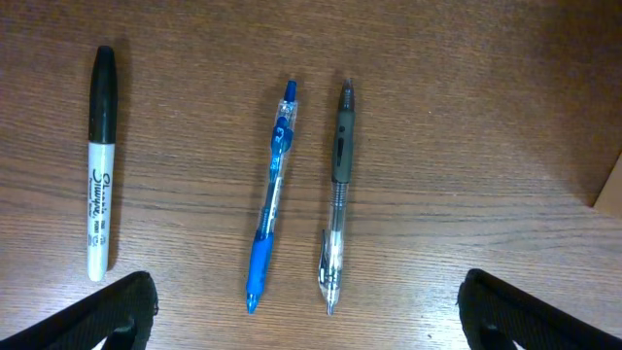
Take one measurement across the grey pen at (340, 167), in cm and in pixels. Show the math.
Actual size ≈ 14.7 cm
Endpoints: (326, 312), (349, 80)
Apparent size = sqrt((349 - 326)^2 + (312 - 80)^2) = 233 px
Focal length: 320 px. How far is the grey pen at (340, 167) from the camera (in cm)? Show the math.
Depth = focal length * actual size / apparent size = 320 * 14.7 / 233 = 20.2 cm
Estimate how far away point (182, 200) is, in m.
0.190
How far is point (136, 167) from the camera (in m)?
0.185
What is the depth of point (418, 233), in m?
0.200
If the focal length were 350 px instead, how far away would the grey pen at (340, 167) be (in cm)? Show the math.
Depth = focal length * actual size / apparent size = 350 * 14.7 / 233 = 22.1 cm
